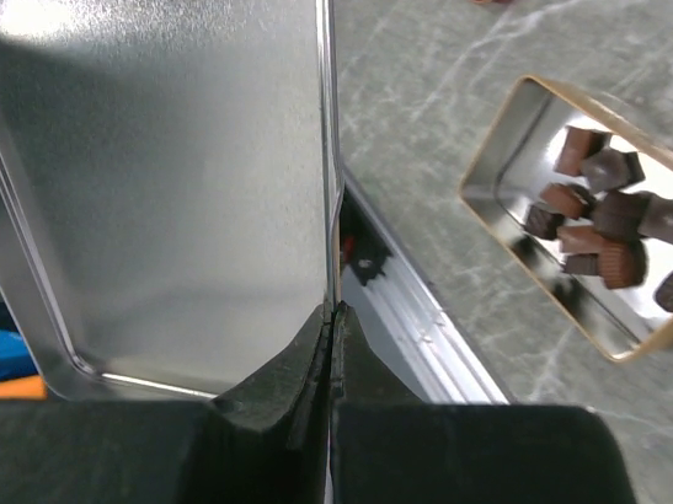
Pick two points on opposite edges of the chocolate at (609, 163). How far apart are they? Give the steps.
True size ~ 3.0 cm
Edge pixels: (605, 149), (617, 189)
Size in pixels = sqrt((617 - 605)**2 + (189 - 149)**2) = 42 px
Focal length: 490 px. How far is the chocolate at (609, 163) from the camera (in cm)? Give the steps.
Depth = focal length * true size / size in pixels = 490 * 3.0 / 42 = 35.0 cm
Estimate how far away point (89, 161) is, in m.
0.135
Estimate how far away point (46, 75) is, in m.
0.129
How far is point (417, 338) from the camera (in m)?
0.554
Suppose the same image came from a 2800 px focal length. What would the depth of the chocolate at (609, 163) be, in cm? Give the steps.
Depth = focal length * true size / size in pixels = 2800 * 3.0 / 42 = 200.0 cm
